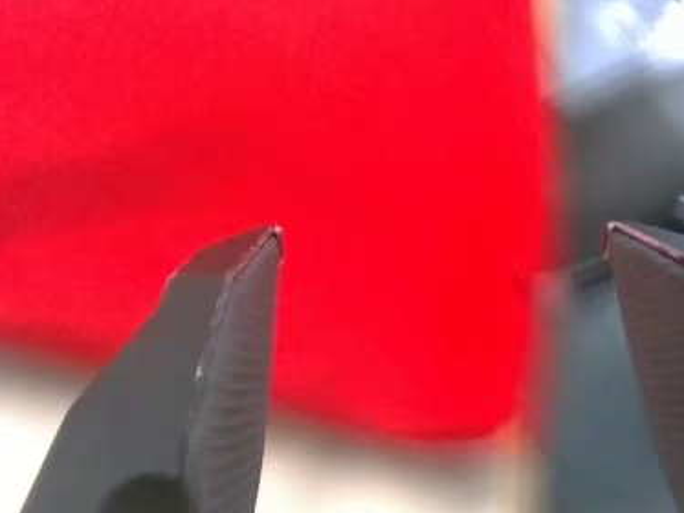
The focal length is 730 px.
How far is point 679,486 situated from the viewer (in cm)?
8.0

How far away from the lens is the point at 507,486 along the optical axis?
14.1 cm

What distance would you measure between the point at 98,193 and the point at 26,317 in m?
0.025

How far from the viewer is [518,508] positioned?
14.1 cm

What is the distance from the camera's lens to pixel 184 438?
0.192 ft

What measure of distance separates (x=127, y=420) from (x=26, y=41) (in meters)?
0.123

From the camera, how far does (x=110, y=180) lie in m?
0.137

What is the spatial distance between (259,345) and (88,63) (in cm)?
10.0

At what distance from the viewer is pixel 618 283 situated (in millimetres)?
100

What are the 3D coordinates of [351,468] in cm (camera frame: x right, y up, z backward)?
(0.2, -3.8, -13.6)

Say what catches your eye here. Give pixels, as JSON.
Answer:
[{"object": "t-shirt", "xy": [200, 63]}]

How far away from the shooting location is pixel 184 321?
0.070 metres

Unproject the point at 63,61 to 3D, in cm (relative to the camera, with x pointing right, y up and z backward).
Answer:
(-5.9, 4.1, -15.0)

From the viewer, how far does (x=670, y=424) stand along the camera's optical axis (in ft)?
0.266

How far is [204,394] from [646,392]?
0.056 m
